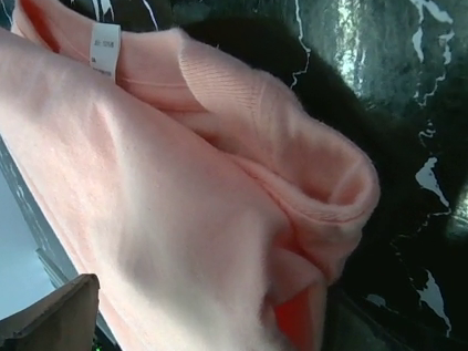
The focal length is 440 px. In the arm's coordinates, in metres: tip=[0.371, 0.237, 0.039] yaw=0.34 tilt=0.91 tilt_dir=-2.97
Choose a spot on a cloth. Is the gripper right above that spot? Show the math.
Cloth: pixel (185, 181)
Spot straight below the gripper: (202, 281)
Offset right in the picture ≈ -0.003 m
Offset up in the picture ≈ 0.042 m
Picture right, in the arm's axes = (cos(yaw), sin(yaw)) = (cos(0.34), sin(0.34)) = (0.943, 0.333)
Picture up, in the arm's axes = (-sin(yaw), cos(yaw)) = (-0.333, 0.943)
Move = offset right · picture right + offset up · picture up = -0.003 · (0.943, 0.333) + 0.042 · (-0.333, 0.943) = (-0.017, 0.039) m
Goal = tip + move = (0.371, 0.237) + (-0.017, 0.039) = (0.354, 0.276) m
Distance to move = √((-0.017)² + 0.039²) = 0.043 m
Lined up (within 0.02 m)? 0.043 ≥ 0.02, so no
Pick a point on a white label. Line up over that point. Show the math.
White label: pixel (106, 34)
Spot straight below the gripper: (202, 281)
Offset right in the picture ≈ -0.082 m
Offset up in the picture ≈ 0.057 m
Picture right, in the arm's axes = (cos(yaw), sin(yaw)) = (cos(0.34), sin(0.34)) = (0.943, 0.333)
Picture up, in the arm's axes = (-sin(yaw), cos(yaw)) = (-0.333, 0.943)
Move = offset right · picture right + offset up · picture up = -0.082 · (0.943, 0.333) + 0.057 · (-0.333, 0.943) = (-0.096, 0.026) m
Goal = tip + move = (0.371, 0.237) + (-0.096, 0.026) = (0.275, 0.263) m
Distance to move = √((-0.096)² + 0.026²) = 0.099 m
Lined up before moving (within 0.02 m)? 0.099 ≥ 0.02, so no
